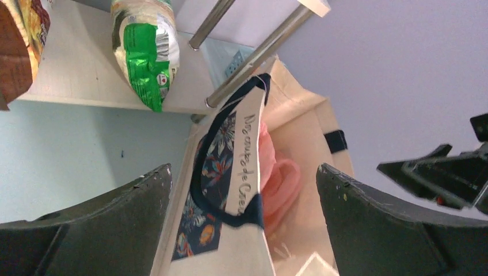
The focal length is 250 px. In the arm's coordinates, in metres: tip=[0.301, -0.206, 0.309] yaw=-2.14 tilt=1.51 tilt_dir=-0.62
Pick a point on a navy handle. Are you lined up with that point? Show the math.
Navy handle: at (251, 217)
Spot straight below the gripper: (109, 253)
Gap right in the image ~ 0.069 m
Gap up in the image ~ 0.005 m
Image right, in the arm's axes = (cos(yaw), sin(yaw)) = (cos(-2.14), sin(-2.14)) = (-0.539, -0.842)
Image up, in the arm's axes = (-sin(yaw), cos(yaw)) = (0.842, -0.539)
Move = gap right * image right + gap up * image up = 0.069 * (-0.539, -0.842) + 0.005 * (0.842, -0.539) = (-0.033, -0.061) m
Goal = tip + move = (0.301, -0.206) + (-0.033, -0.061) = (0.268, -0.267) m
Length of the move = sqrt((-0.033)**2 + (-0.061)**2) = 0.069 m
Lined up (within 0.02 m)? 0.069 >= 0.02, so no
